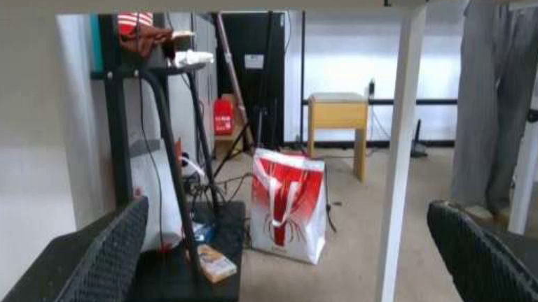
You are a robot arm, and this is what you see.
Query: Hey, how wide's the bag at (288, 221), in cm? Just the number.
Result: 29.1
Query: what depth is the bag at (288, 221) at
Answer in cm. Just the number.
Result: 131.7
